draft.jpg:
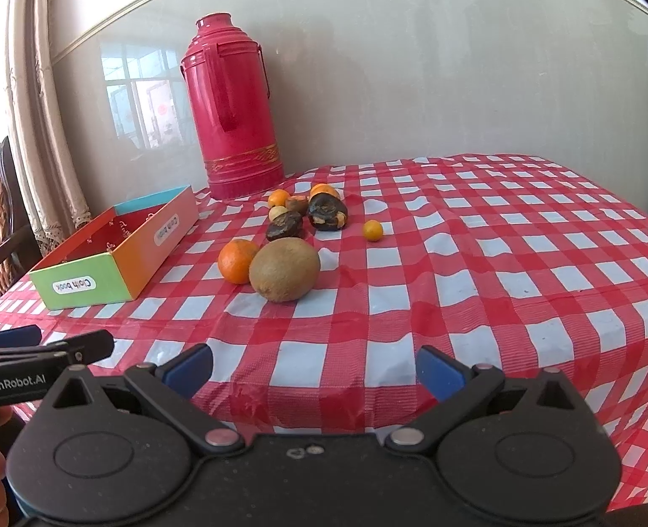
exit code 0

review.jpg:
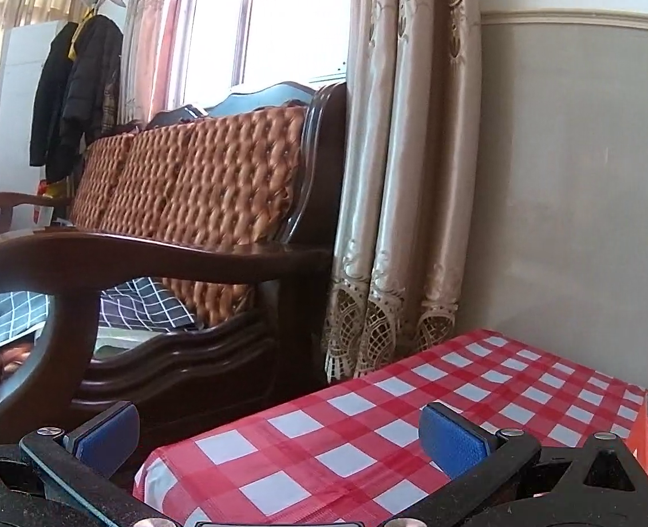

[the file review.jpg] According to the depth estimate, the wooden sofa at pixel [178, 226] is 96.5 centimeters from the camera.
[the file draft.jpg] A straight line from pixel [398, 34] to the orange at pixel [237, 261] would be 56.0 centimeters long.
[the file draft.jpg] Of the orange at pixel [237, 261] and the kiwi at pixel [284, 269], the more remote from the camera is the orange.
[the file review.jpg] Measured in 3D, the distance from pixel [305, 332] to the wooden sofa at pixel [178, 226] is 43.9 centimeters.
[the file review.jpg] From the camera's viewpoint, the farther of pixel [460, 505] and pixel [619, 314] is pixel [619, 314].
